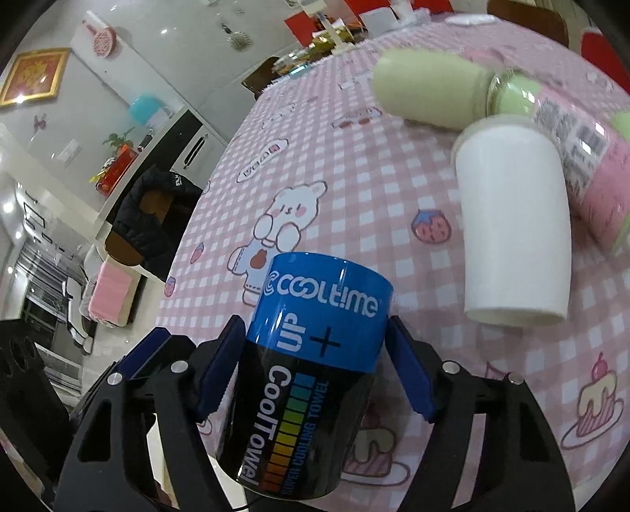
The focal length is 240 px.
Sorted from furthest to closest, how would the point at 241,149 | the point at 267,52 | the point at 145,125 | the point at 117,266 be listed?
the point at 117,266 → the point at 145,125 → the point at 267,52 → the point at 241,149

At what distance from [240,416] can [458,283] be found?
0.133m

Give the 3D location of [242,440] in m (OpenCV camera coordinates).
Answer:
(-0.028, 0.074, 0.074)

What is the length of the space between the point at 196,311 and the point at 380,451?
226mm

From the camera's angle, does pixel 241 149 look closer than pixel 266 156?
No

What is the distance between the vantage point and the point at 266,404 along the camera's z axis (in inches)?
3.12

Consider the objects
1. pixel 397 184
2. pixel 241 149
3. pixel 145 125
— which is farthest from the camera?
pixel 145 125

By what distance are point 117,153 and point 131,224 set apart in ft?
2.101

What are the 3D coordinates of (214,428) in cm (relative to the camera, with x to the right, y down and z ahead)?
(-8.4, 14.5, 15.6)

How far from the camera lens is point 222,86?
106.3cm

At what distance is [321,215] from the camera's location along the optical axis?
213mm

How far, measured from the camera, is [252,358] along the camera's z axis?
0.090 metres

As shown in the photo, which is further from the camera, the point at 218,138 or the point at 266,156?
the point at 218,138

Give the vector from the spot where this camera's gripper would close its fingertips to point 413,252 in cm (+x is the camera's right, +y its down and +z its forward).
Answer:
(6.5, -4.0, 2.2)

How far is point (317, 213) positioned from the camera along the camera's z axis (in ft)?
0.713

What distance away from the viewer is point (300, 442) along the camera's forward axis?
2.91 inches

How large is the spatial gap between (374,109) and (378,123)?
42mm

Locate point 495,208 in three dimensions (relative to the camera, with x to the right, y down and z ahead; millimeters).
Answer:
(76, -20, 79)

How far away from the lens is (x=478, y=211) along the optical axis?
8.8 centimetres

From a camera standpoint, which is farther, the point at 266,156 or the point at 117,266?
the point at 117,266

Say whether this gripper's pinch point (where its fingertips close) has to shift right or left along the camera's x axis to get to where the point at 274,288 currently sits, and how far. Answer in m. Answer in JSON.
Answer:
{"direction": "left", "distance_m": 0.017}

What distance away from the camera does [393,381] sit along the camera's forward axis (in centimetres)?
11.8

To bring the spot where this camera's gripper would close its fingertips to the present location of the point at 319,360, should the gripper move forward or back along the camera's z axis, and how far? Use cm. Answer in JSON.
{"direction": "back", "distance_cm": 4.4}

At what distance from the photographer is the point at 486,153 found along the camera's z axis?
8.4 cm

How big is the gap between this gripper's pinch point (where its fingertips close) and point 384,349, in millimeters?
44

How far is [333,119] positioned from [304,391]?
0.324 metres

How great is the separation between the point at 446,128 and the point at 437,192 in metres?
0.088
